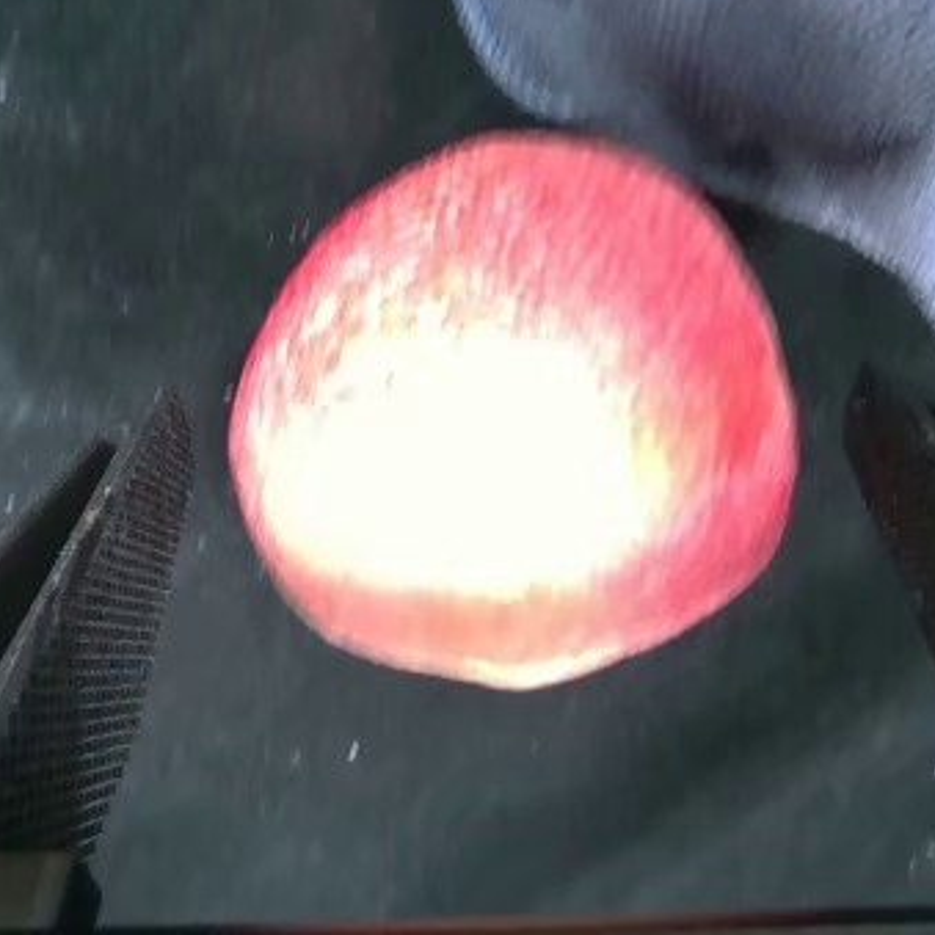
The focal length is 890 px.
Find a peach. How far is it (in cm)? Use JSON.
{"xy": [514, 404], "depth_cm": 8.1}
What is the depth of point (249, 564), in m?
0.145
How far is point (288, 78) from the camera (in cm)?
12.2
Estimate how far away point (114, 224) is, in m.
0.124
